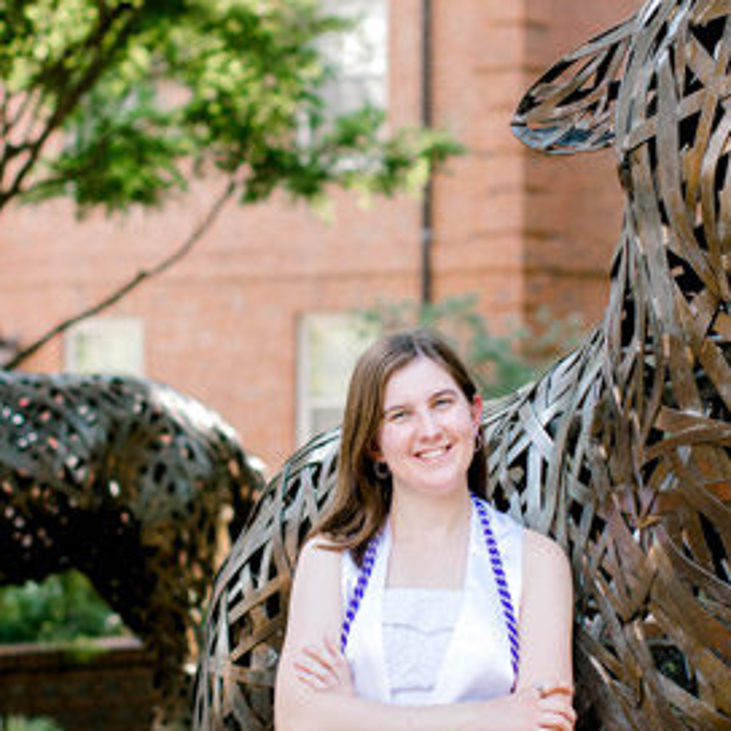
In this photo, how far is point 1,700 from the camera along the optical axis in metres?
13.8

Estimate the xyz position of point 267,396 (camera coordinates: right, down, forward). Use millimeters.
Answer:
(-1110, 350, 26689)

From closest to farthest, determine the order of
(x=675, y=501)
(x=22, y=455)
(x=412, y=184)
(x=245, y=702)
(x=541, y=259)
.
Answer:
1. (x=675, y=501)
2. (x=245, y=702)
3. (x=22, y=455)
4. (x=412, y=184)
5. (x=541, y=259)

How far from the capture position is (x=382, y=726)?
3815 millimetres

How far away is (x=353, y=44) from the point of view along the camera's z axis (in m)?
26.0

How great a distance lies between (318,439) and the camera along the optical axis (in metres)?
5.03

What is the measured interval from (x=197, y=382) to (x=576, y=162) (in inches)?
204

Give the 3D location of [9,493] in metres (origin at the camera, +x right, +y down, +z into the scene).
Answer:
(-1.46, 0.52, 9.64)

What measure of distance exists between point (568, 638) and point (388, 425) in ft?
1.55

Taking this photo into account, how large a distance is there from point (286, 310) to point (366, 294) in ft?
3.61

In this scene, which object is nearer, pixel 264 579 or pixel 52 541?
pixel 264 579

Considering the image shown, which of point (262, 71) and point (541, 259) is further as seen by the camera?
point (541, 259)

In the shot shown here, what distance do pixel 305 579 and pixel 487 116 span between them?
2144 cm

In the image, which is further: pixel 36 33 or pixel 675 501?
pixel 36 33

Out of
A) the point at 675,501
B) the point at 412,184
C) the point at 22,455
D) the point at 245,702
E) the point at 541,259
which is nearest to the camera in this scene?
the point at 675,501

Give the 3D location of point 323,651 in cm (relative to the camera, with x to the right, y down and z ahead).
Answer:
(-7, 48, 391)

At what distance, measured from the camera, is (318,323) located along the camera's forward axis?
2660 centimetres

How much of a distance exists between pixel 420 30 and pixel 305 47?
870cm

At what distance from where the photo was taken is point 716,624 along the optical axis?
3.92 meters

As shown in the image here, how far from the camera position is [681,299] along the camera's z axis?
3.92 m

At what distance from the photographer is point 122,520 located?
1003cm

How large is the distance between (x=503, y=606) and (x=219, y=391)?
2317cm

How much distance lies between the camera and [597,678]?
409 cm
